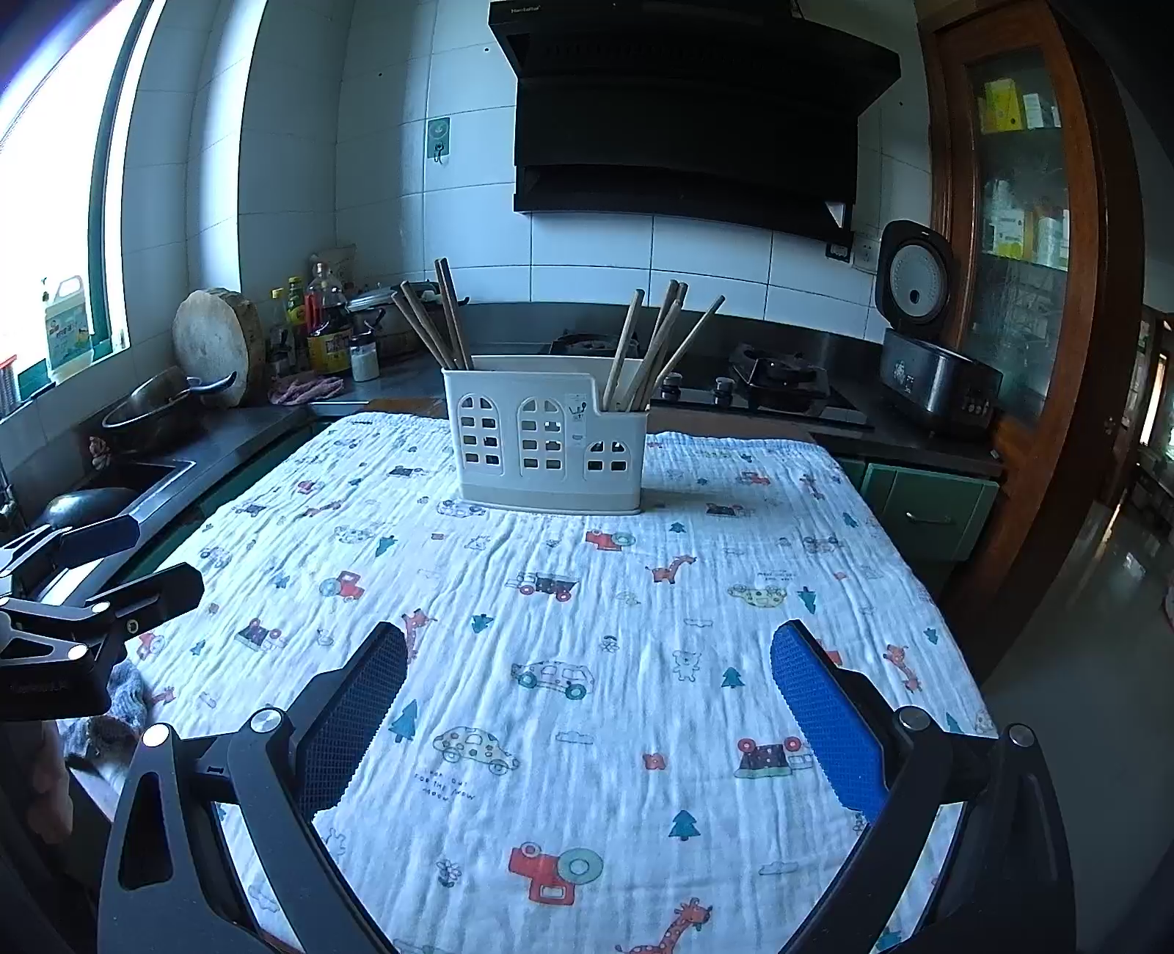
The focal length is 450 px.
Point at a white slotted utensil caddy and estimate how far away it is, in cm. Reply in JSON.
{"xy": [532, 435], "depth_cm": 41.7}
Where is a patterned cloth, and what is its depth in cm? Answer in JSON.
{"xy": [588, 766], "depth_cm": 22.4}
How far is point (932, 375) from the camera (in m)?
0.748
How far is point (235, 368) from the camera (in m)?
0.748
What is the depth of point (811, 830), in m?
0.176
